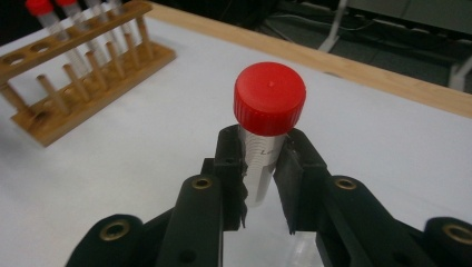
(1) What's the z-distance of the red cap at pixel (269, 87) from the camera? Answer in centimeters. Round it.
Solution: It's about 7 cm away.
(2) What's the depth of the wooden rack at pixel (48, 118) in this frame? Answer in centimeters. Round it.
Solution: Approximately 31 cm.
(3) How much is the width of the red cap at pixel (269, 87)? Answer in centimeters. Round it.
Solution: 2 cm
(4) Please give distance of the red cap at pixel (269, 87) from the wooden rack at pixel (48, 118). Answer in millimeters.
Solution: ~348 mm
